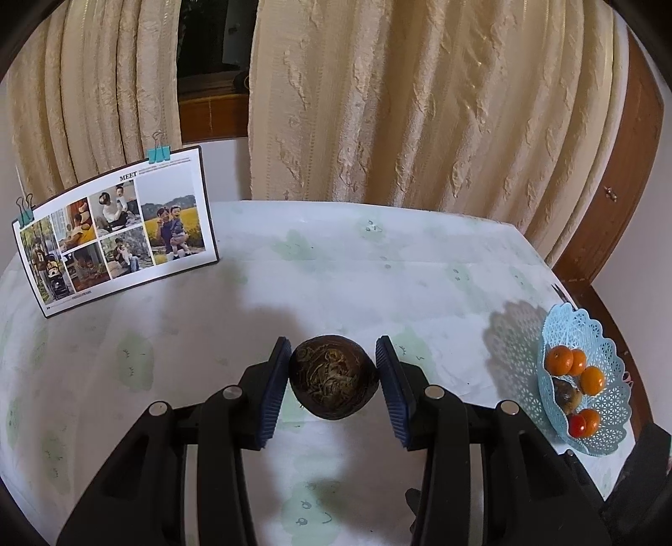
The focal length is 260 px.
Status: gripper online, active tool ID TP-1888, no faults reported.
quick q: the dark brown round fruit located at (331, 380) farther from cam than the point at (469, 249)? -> no
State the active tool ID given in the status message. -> TP-1888
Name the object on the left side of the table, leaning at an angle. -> A board of photos
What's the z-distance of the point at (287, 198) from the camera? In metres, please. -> 0.660
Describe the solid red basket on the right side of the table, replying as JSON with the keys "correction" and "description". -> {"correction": "The basket is light blue, not red.", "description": "A light blue openwork basket with a scalloped edge, holding small round fruits."}
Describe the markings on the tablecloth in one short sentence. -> The white cloth has scattered pale green patches.
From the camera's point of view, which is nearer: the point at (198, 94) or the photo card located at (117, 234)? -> photo card located at (117, 234)
